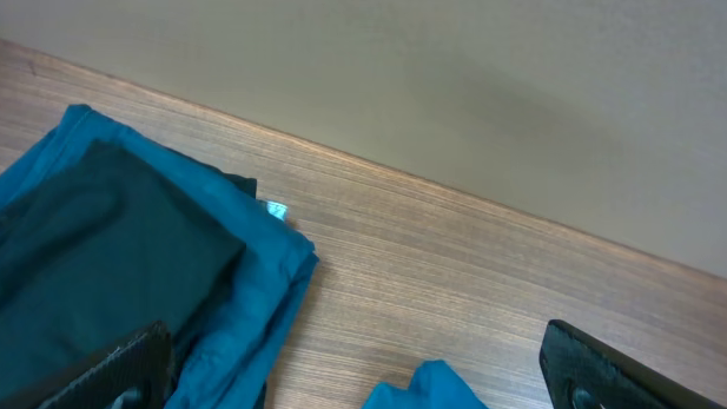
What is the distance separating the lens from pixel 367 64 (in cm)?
35.6

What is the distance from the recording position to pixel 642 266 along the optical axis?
1.776 ft

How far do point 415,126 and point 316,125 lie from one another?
0.404ft

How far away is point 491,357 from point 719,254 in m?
0.346

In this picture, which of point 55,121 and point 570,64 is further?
point 55,121

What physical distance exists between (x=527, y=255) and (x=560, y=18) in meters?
0.318

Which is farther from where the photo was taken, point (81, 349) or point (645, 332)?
point (645, 332)

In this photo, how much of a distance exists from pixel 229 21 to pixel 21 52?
31.4 centimetres

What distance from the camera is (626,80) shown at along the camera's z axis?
0.994ft

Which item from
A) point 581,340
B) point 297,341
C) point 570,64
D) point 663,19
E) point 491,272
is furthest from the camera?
point 491,272

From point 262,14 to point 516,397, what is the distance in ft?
1.563

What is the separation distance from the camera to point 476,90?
1.152 ft

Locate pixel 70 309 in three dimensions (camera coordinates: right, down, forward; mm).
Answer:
(-215, 77, 275)

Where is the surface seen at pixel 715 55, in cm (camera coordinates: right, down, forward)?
(24.7, -10.4, 26.8)

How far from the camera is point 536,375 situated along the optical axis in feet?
1.464

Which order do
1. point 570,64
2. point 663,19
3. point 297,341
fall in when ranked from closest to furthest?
point 663,19 → point 570,64 → point 297,341

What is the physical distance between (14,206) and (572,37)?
0.453 m

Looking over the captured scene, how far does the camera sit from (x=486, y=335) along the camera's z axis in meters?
0.452

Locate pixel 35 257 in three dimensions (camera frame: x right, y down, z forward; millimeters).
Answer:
(-244, 39, 279)

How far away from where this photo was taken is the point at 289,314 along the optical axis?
1.196ft

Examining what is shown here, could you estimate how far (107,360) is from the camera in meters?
0.072

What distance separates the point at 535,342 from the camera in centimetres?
46.2

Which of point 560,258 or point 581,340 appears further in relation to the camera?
point 560,258
